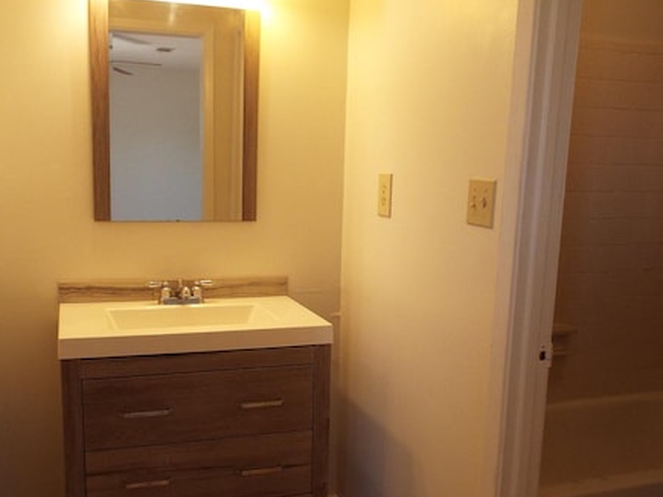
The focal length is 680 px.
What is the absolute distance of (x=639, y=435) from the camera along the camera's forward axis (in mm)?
2811

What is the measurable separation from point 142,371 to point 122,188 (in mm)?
664

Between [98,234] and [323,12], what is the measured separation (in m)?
1.04

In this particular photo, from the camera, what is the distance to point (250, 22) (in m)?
2.20

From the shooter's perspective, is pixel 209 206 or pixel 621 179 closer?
pixel 209 206

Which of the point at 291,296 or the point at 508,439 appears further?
the point at 291,296

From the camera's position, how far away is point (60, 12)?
6.60 ft

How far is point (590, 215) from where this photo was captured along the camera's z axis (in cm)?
265

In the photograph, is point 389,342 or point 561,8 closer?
point 561,8

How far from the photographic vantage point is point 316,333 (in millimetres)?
1884

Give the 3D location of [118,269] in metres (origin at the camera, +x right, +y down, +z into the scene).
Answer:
(-0.69, 0.07, 2.16)

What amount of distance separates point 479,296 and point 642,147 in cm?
144

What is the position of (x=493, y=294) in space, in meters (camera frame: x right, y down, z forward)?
(0.37, 0.11, 1.56)

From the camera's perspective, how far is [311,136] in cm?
234

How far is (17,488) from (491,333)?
1.61 metres

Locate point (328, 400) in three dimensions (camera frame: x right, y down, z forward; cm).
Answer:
(-1, 44, 193)

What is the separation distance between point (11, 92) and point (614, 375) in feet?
8.02

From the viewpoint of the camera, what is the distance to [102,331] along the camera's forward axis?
5.76 feet

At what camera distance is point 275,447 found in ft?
6.20

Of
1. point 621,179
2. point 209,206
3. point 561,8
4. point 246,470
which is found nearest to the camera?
point 561,8

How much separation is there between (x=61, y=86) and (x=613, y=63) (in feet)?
6.42

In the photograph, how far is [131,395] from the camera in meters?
1.73

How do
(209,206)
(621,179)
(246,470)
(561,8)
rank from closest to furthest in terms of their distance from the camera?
1. (561,8)
2. (246,470)
3. (209,206)
4. (621,179)
